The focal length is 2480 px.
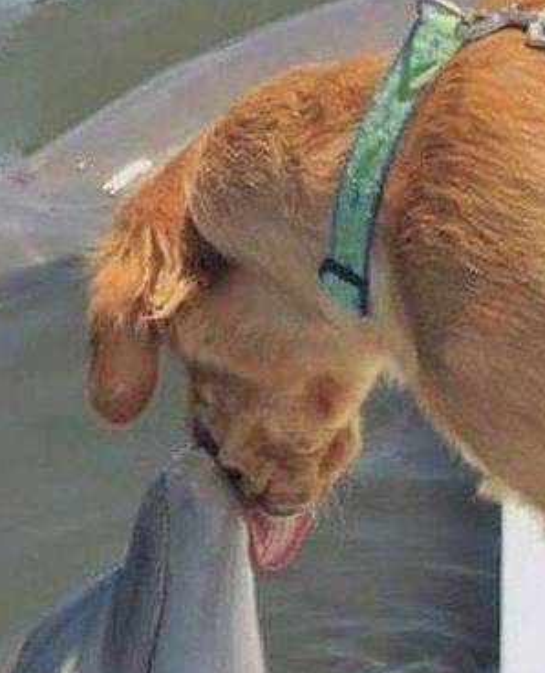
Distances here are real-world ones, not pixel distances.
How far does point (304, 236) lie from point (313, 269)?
0.15 feet

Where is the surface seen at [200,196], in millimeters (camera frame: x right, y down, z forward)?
(-94, -181, 3219)

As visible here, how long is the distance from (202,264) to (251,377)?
0.17 m

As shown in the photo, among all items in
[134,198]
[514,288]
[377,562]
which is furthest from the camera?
[377,562]

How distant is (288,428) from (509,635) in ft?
2.94

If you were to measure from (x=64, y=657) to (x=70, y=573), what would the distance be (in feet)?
5.38

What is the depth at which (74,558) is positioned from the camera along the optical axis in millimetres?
5359

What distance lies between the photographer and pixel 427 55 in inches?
118

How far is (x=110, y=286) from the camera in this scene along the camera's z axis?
322cm

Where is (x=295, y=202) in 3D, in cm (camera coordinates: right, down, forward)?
(3, -17, 311)

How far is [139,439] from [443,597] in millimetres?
904

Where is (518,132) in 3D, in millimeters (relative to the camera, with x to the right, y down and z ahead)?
(280, -232, 2871)

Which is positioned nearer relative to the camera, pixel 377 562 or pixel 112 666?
pixel 112 666

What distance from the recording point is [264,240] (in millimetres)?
3142

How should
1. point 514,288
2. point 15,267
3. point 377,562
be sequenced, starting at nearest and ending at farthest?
1. point 514,288
2. point 377,562
3. point 15,267

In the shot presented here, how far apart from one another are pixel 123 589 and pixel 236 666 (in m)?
0.20

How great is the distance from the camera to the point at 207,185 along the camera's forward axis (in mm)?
3212

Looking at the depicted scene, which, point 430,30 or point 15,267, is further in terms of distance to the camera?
point 15,267

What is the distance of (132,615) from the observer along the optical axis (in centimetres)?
363

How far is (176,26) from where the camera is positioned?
7813mm

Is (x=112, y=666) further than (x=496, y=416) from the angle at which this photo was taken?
Yes

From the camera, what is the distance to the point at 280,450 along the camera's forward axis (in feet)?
11.1

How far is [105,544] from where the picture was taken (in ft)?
17.7
